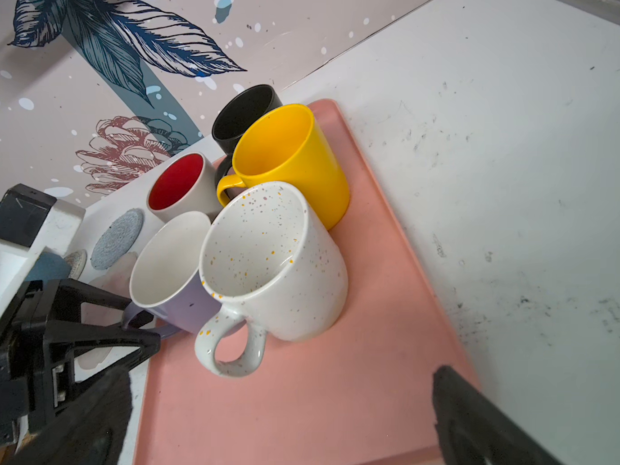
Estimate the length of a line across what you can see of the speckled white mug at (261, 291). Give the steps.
Actual size ≈ 10.3 cm
Edge pixels: (218, 216), (289, 340)
Size in the image = √((289 − 218)² + (340 − 216)²) = 143 px
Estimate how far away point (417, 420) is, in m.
0.184
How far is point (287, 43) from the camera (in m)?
0.520
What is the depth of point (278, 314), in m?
0.195
